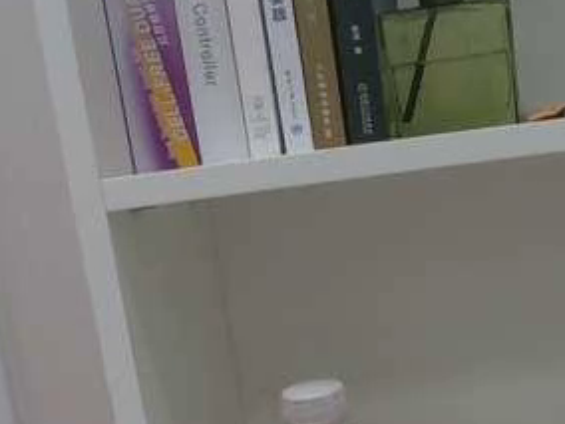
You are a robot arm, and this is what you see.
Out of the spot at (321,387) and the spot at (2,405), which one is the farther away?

the spot at (2,405)

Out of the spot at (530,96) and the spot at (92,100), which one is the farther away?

the spot at (530,96)

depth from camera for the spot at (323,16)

48.3 cm

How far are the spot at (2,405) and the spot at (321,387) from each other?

37.8 cm

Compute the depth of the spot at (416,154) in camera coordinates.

42.6 cm

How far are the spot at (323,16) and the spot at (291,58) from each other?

3.1 cm

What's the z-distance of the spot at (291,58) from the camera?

48.8 cm

